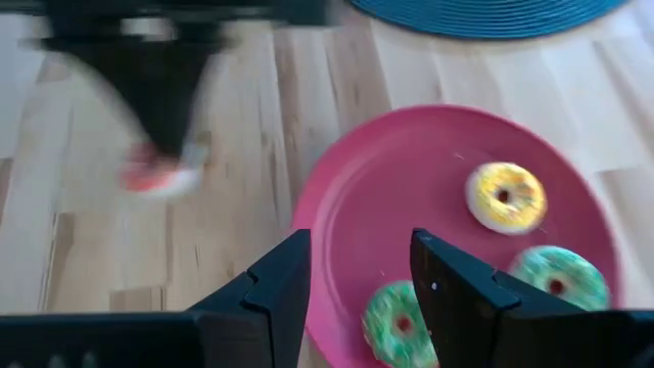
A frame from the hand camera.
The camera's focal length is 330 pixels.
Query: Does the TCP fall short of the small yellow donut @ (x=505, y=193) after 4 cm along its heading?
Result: Yes.
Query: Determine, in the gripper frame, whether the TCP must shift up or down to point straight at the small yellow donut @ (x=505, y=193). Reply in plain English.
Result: The gripper should go down.
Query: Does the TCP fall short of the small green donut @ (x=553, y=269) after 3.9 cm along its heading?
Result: Yes.
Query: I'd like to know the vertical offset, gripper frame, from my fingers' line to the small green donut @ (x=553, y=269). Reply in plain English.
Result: Around 5.8 cm down, I think.
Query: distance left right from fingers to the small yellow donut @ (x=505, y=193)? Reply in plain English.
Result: It's 10.2 cm to the right.
